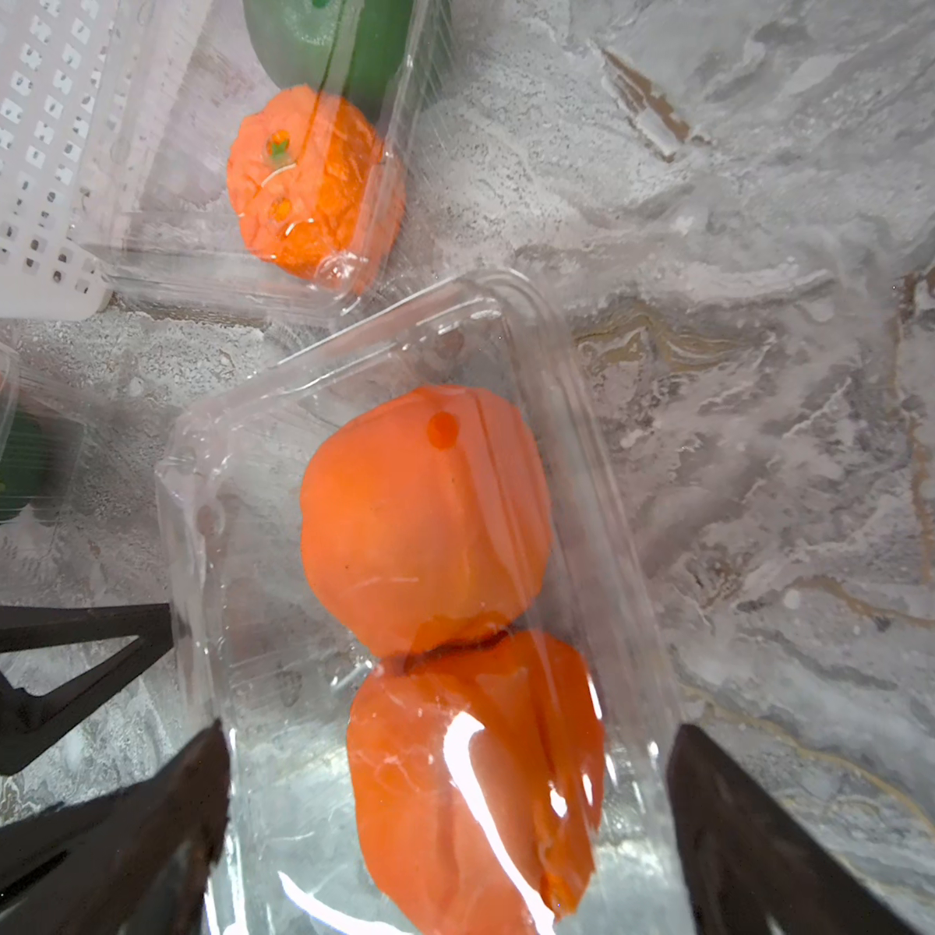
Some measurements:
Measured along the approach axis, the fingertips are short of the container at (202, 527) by 14.5 centimetres.
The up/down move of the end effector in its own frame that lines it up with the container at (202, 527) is 5.0 centimetres down.
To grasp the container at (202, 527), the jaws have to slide left.
